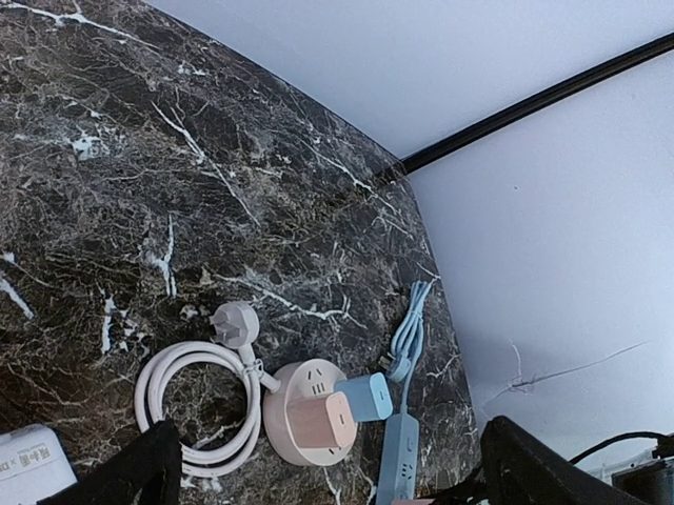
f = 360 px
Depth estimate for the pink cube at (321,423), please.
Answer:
24.9 centimeters.
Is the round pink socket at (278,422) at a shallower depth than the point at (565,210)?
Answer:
Yes.
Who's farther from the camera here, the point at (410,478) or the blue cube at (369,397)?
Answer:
The point at (410,478).
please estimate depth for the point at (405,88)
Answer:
65.1 centimeters.
